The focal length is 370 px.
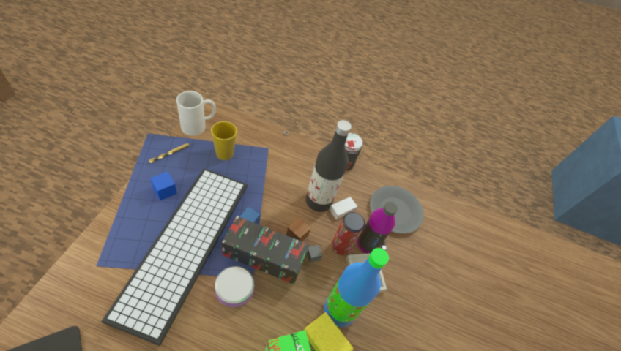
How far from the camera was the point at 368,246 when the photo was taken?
93.4 cm

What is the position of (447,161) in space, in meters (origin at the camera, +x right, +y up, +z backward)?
(0.798, 0.083, -2.174)

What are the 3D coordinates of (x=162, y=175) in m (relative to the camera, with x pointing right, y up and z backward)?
(-0.376, 0.001, -0.948)

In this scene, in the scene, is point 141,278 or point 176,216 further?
point 176,216

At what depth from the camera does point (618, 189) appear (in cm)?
175.5

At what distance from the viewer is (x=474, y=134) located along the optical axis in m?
2.36

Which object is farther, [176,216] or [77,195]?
[77,195]

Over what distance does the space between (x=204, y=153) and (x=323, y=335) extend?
58.8 cm

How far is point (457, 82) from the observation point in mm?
2653

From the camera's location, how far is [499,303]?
939 mm

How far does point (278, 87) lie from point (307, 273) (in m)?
1.63

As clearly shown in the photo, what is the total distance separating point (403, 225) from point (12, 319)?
91.0 centimetres

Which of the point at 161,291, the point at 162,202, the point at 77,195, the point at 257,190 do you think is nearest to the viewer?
the point at 161,291

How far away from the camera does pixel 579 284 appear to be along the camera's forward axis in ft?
3.32

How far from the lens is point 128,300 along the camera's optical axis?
30.99 inches

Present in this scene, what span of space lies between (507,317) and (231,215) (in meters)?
0.73

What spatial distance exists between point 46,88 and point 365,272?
213.5 cm

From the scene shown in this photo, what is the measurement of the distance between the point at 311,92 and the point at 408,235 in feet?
4.96

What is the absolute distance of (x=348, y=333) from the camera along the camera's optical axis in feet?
2.75

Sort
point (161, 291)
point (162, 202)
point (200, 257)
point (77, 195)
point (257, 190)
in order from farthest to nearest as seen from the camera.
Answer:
point (77, 195) → point (257, 190) → point (162, 202) → point (200, 257) → point (161, 291)

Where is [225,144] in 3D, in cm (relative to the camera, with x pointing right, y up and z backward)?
(-22.8, 8.3, -99.6)

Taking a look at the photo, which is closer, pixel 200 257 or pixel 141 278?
pixel 141 278

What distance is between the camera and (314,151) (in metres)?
1.14
